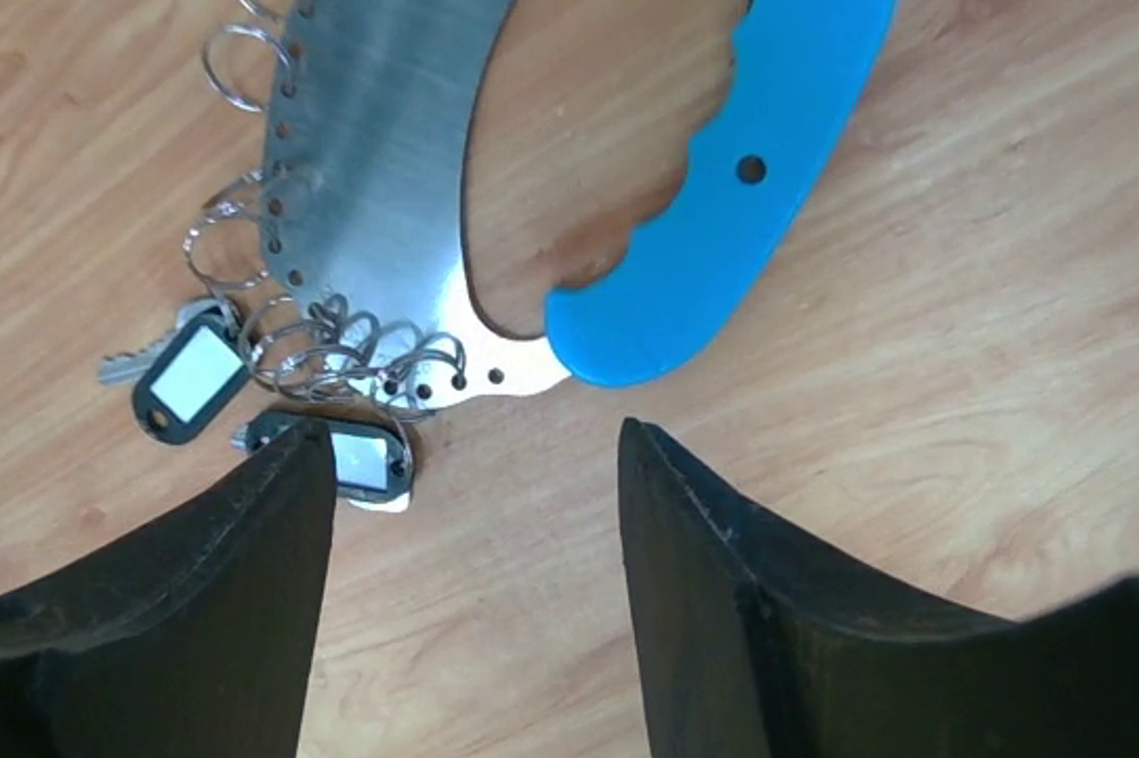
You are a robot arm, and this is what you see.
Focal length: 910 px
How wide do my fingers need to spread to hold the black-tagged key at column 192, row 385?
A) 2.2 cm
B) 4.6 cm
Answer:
A) 2.2 cm
